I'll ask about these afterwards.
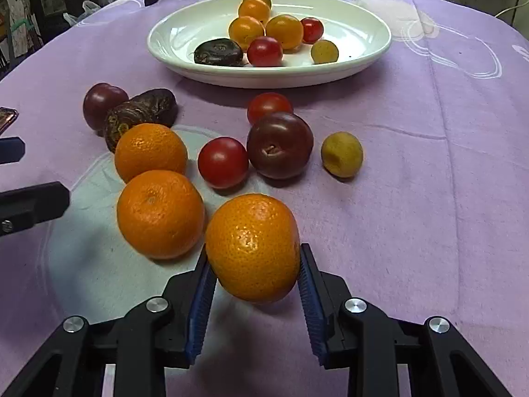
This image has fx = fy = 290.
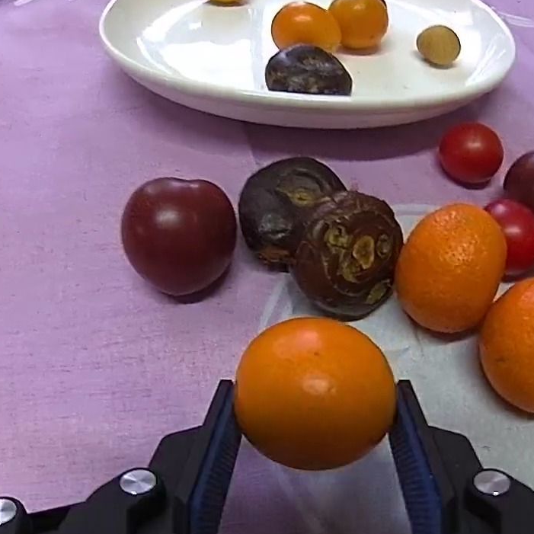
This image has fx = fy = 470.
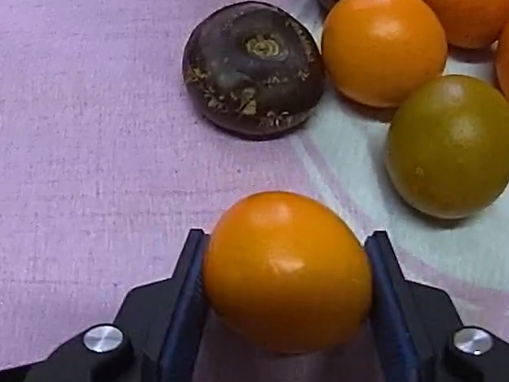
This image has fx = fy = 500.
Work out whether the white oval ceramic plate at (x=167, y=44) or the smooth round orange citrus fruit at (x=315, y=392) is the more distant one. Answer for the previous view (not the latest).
The white oval ceramic plate is the more distant one.
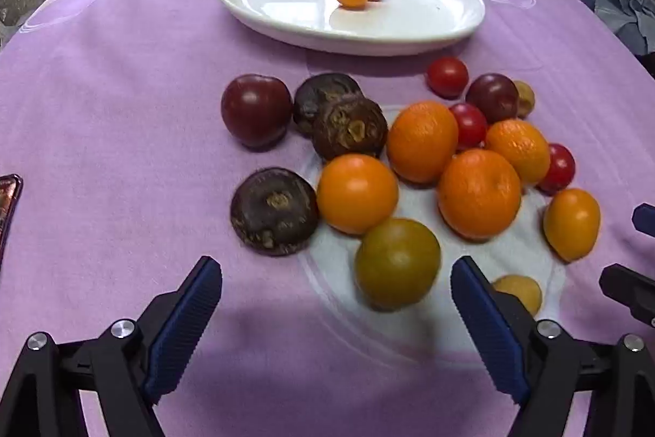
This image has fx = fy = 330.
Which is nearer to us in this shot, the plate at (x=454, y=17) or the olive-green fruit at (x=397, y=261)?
The olive-green fruit.
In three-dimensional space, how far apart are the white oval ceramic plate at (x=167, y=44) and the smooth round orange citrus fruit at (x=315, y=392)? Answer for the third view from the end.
My estimate is 25.3 centimetres.
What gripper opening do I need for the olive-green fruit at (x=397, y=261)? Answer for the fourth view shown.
3.8 centimetres, roughly.
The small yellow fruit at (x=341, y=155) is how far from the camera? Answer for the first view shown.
Close to 15.7 centimetres.
